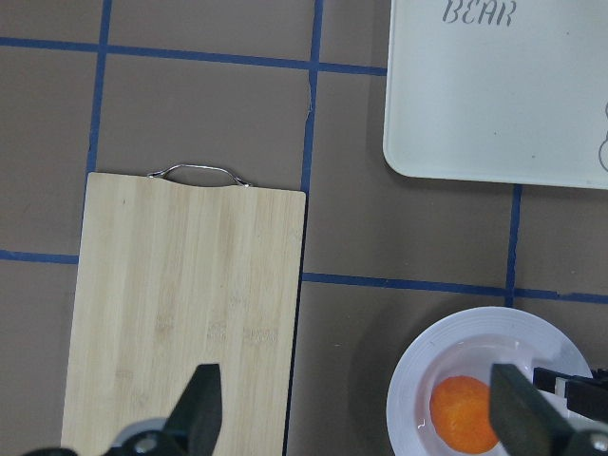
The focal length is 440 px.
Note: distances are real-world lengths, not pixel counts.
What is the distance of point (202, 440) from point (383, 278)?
0.39 metres

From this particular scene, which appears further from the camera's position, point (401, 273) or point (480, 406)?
point (401, 273)

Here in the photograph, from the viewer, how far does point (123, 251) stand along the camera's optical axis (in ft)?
1.58

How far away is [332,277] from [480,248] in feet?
0.56

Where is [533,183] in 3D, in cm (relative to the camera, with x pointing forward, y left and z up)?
(49.9, -25.7, 5.2)

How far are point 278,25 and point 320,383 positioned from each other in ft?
1.34

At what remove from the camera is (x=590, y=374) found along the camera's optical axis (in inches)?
18.47

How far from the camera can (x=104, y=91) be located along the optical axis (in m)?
0.50

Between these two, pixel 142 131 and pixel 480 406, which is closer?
pixel 480 406

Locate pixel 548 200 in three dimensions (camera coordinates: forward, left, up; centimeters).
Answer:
(50.1, -27.6, 3.3)

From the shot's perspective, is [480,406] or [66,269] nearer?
[480,406]

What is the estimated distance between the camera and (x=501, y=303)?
1.637 feet

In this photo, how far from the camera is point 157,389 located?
0.48 metres

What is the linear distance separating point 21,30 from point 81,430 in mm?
454

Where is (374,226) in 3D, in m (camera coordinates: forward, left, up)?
(0.498, -0.077, 0.004)

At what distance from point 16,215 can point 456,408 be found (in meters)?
0.52

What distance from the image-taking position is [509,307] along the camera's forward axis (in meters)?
0.50

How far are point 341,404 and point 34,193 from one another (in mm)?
418

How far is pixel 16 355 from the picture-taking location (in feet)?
1.61

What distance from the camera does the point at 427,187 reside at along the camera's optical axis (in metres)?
0.50

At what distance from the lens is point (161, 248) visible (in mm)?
482
